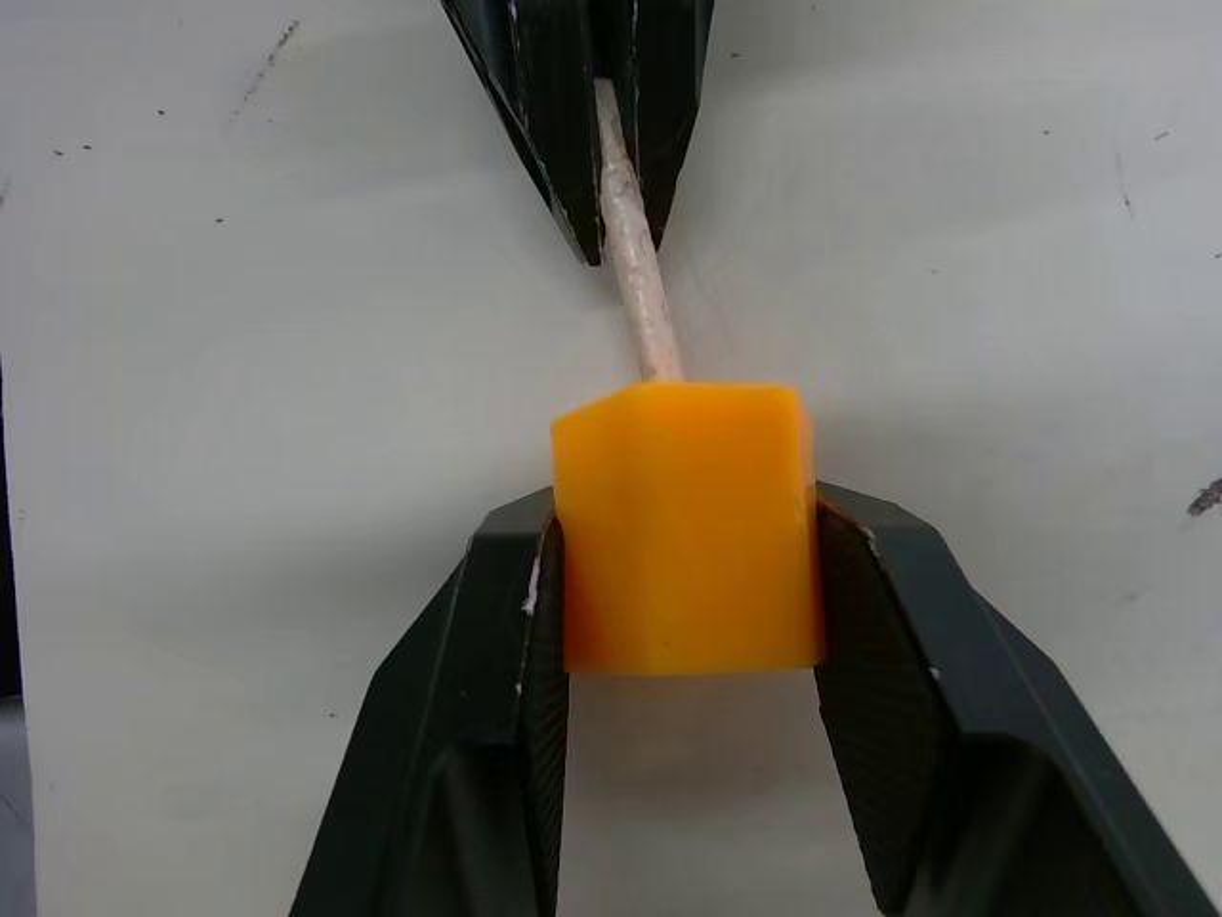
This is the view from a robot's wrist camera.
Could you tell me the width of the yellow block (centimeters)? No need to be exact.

3 centimetres

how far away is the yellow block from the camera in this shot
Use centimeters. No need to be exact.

8 centimetres

